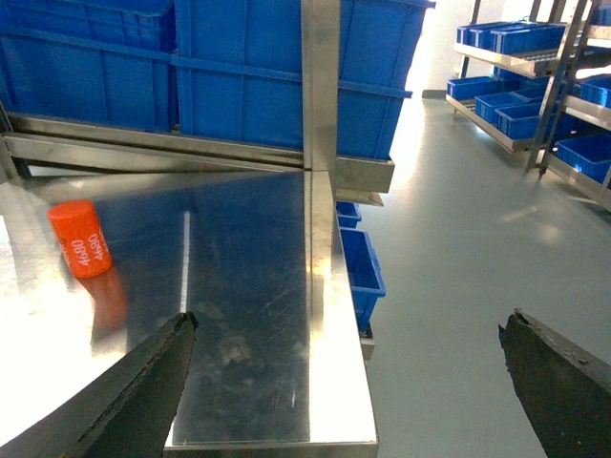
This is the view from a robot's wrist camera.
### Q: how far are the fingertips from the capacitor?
17.1 inches

